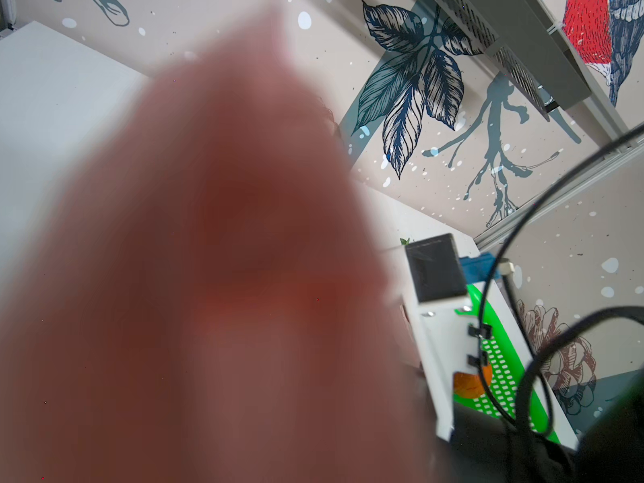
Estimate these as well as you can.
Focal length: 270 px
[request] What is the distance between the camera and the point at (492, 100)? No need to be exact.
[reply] 0.59 meters.
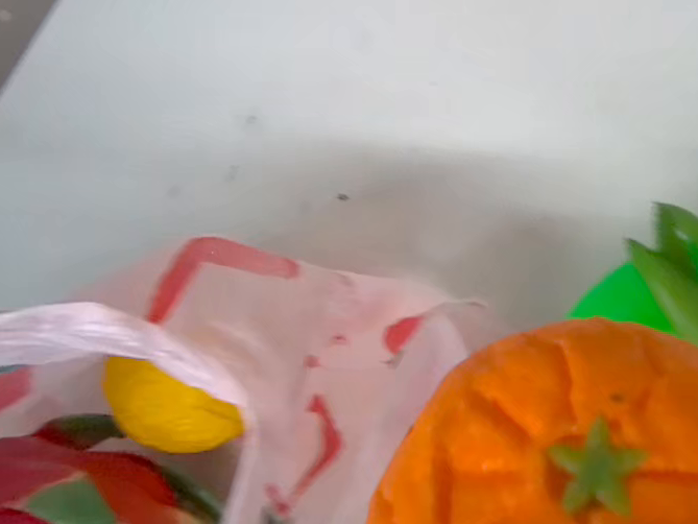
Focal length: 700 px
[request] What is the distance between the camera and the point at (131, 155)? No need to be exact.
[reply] 0.54 meters.
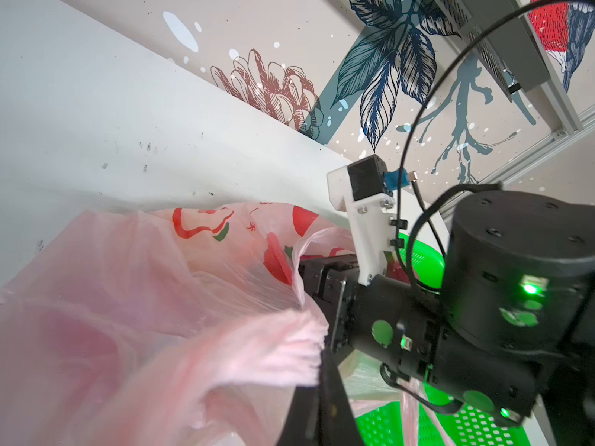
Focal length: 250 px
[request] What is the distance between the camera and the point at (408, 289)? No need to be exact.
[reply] 0.17 meters.
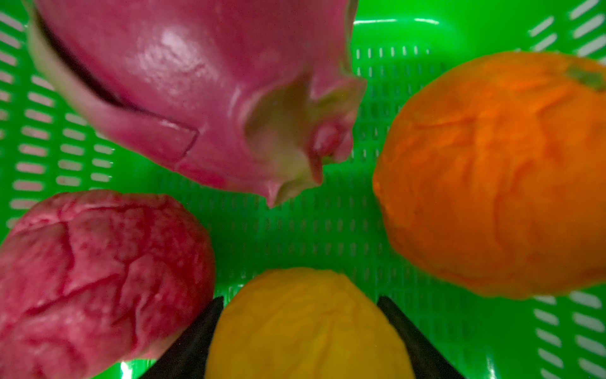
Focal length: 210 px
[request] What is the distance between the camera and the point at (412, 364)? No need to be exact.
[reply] 0.07 meters.
